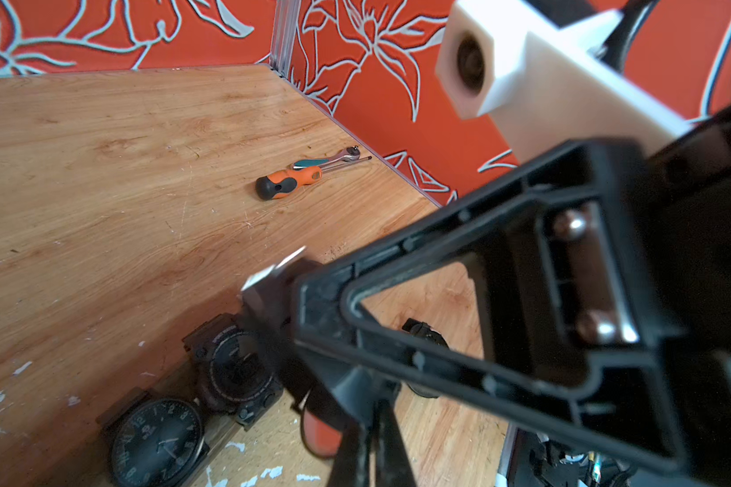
TCP to the screwdriver along tool axis	8.2 in.
left or right the screwdriver	Left.
up-down alignment to the screwdriver, tool frame	Up 0.4 in.
